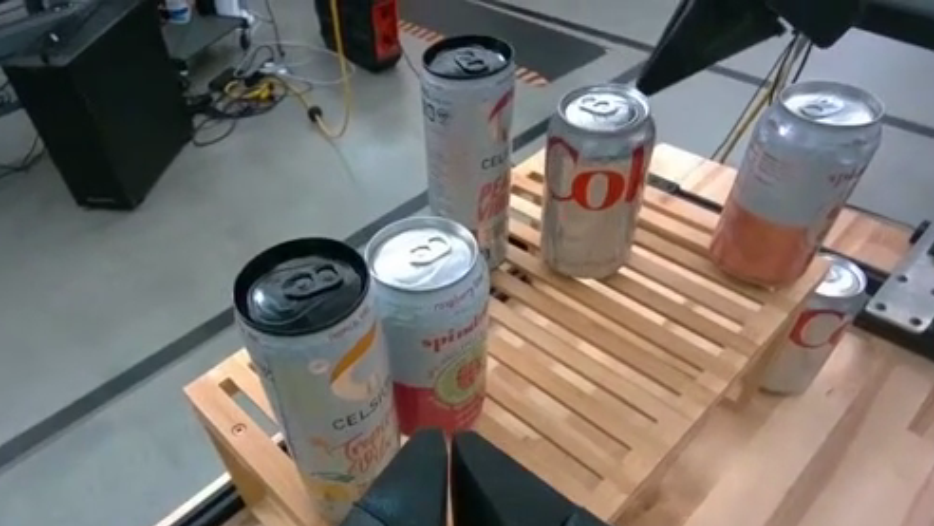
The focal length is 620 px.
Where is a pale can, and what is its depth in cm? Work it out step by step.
Location: (809, 342)
Edge pixels: (783, 393), (854, 263)
Apparent size = √((854 − 783)² + (393 − 263)²) = 148 px
True size ≈ 12.6 cm
Distance from the camera = focal length × true size ÷ apparent size = 620 × 12.6 ÷ 148 = 52.8 cm
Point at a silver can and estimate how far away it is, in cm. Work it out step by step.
Location: (467, 59)
Edge pixels: (428, 149), (510, 152)
Apparent size = √((510 − 428)² + (152 − 149)²) = 82 px
True size ≈ 5.2 cm
Distance from the camera = focal length × true size ÷ apparent size = 620 × 5.2 ÷ 82 = 39.3 cm
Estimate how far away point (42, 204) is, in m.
2.423
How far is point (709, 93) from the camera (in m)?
2.558
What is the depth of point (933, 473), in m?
0.503
